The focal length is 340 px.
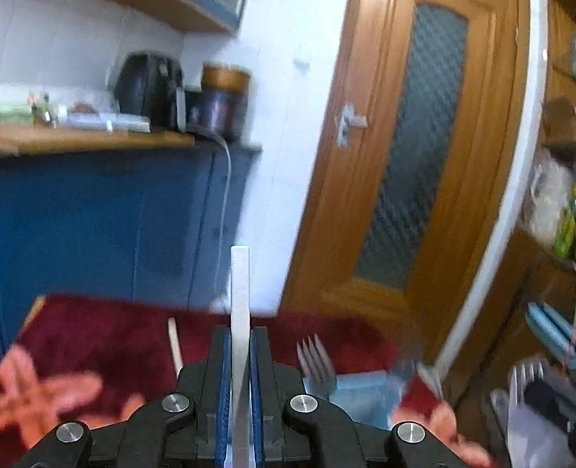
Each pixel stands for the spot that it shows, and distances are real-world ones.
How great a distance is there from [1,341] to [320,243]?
4.092 ft

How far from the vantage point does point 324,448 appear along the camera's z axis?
6.3cm

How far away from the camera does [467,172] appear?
4.331 ft

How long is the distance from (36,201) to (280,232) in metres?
1.190

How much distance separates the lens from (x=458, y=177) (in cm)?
133.6

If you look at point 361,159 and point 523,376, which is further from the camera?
point 361,159

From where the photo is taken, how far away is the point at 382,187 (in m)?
1.407

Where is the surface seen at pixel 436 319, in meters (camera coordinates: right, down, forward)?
(0.715, 0.395, 1.491)

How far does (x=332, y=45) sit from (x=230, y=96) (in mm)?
521

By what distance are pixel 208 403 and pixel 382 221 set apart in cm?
143.5

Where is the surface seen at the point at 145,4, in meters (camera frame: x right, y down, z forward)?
(-0.519, -0.913, 1.040)

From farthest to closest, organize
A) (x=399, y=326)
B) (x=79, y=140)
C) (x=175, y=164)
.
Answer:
(x=399, y=326)
(x=175, y=164)
(x=79, y=140)

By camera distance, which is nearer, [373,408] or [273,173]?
[373,408]

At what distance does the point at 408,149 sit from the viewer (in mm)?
1351

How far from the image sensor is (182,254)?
120.2cm

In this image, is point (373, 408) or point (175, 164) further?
point (175, 164)

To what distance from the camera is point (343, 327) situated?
1.871 feet

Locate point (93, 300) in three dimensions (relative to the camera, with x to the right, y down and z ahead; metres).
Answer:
(-0.283, 0.097, 0.440)

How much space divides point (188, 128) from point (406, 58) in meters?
0.941

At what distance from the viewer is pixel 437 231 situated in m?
1.407

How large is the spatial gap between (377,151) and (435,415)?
1146mm

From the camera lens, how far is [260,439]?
0.072 m

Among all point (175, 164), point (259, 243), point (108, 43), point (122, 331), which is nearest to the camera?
point (122, 331)
